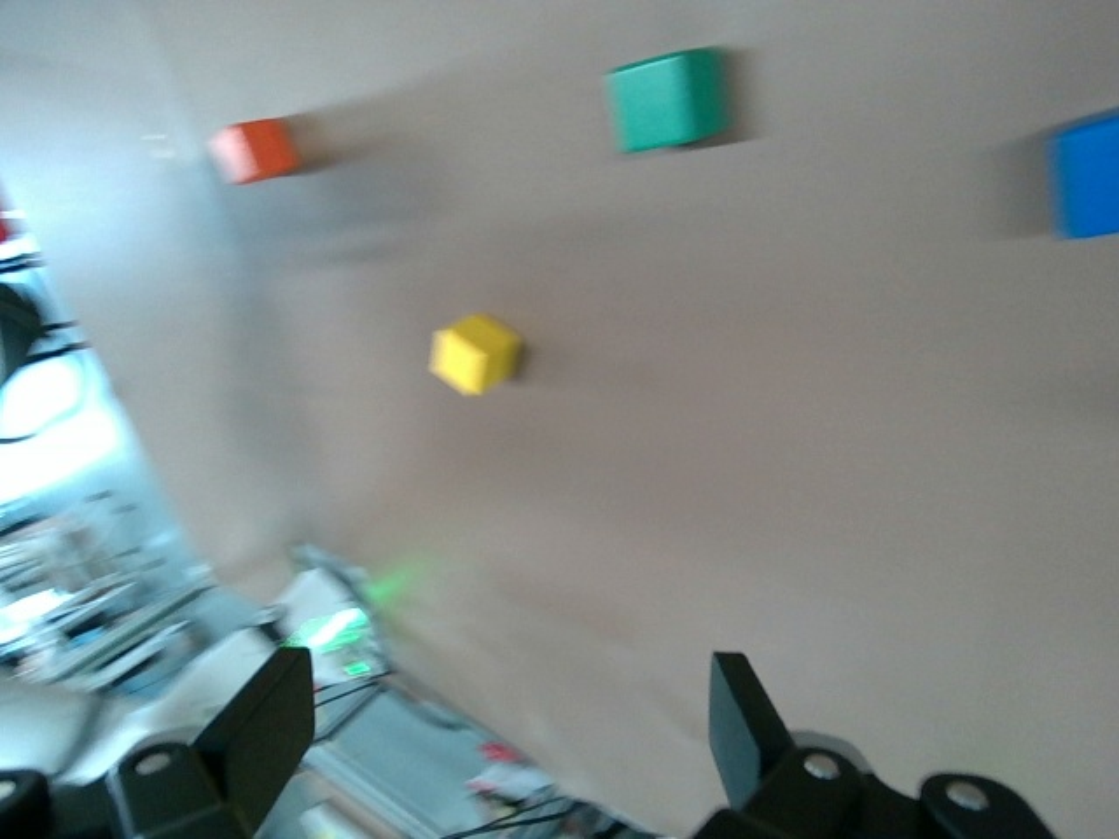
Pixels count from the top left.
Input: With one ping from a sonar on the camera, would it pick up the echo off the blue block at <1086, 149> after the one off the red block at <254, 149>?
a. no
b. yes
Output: a
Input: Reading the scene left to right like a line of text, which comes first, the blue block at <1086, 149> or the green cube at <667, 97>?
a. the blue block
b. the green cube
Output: b
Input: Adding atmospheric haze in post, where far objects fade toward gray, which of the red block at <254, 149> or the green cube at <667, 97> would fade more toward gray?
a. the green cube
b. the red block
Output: b
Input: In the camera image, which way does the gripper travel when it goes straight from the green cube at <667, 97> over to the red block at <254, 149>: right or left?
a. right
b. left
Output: b
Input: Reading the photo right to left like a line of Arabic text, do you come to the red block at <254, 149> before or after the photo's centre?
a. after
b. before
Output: a
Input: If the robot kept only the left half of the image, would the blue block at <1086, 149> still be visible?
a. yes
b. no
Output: b
